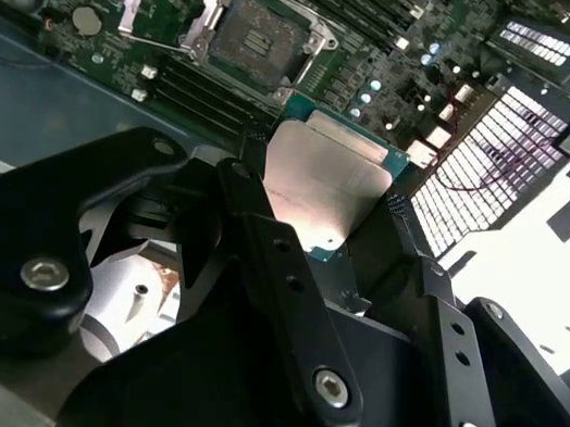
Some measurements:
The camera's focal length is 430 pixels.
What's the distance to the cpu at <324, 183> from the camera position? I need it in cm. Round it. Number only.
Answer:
14
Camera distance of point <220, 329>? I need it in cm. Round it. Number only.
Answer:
7
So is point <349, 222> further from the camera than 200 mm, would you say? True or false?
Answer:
False
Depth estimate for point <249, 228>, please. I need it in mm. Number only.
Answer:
87
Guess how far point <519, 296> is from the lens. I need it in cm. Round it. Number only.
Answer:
49
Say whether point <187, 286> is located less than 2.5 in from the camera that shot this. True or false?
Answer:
False
